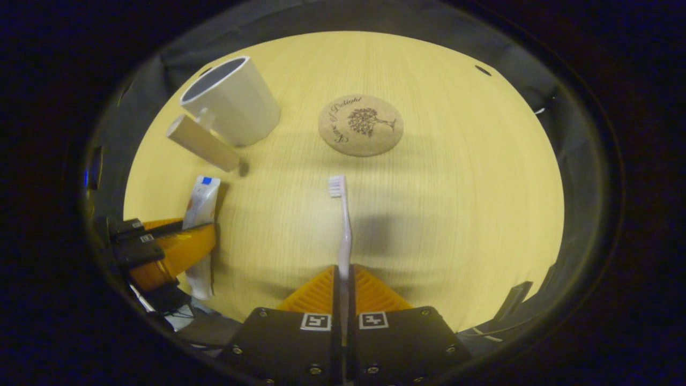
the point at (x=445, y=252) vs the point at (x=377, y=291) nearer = point at (x=377, y=291)
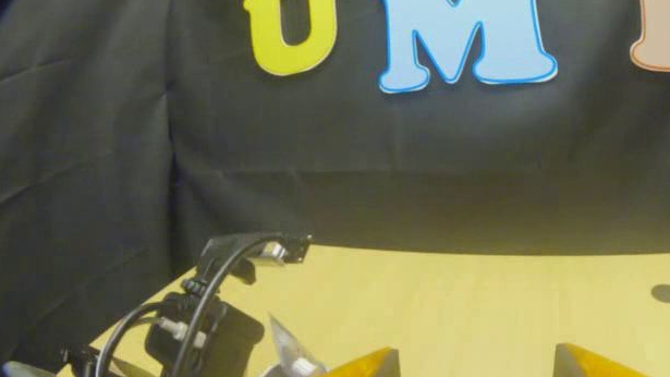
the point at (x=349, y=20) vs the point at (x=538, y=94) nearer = point at (x=538, y=94)
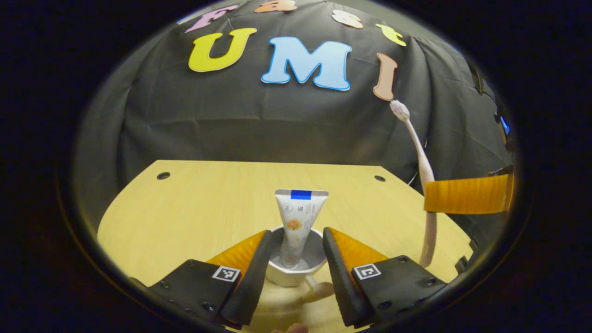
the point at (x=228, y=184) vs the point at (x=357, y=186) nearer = point at (x=228, y=184)
